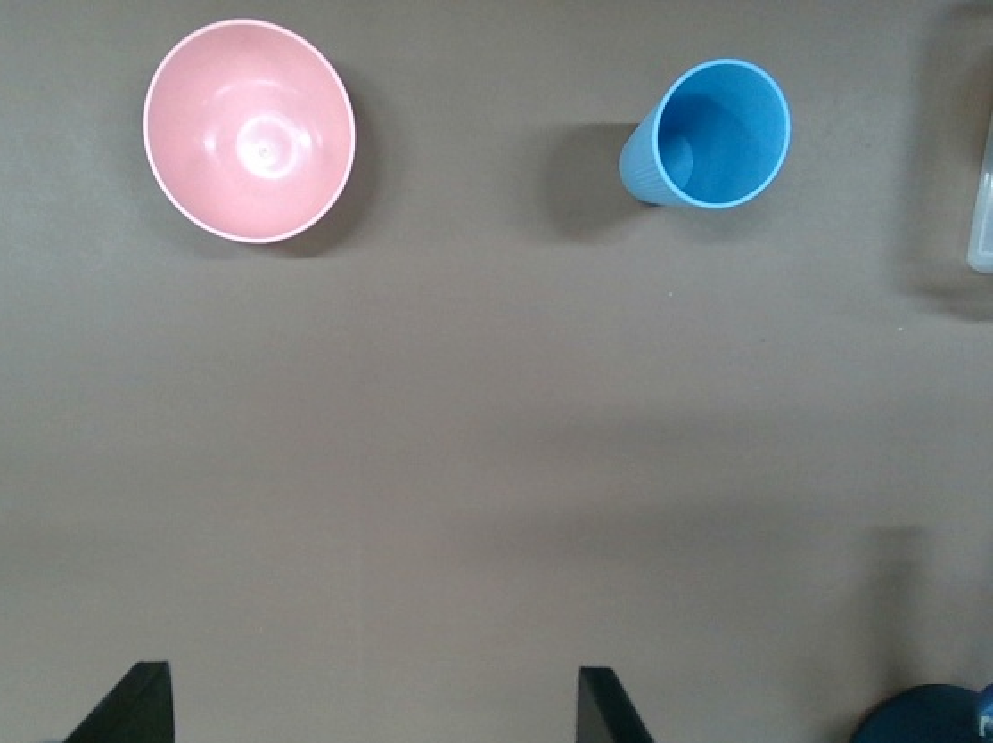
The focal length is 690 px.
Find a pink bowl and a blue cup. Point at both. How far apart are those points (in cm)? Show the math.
Pink bowl: pixel (250, 120), depth ≈ 47.0 cm
Blue cup: pixel (710, 146), depth ≈ 47.3 cm
Difference in the image plane ≈ 31.7 cm
Depth difference = 47.3 - 47.0 = 0.3 cm
Distance = sqrt(difference in the image plane^2 + depth difference^2) = sqrt(31.7^2 + 0.3^2) = 31.7 cm
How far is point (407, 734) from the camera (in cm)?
58.6
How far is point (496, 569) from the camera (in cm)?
55.6
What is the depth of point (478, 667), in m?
0.57
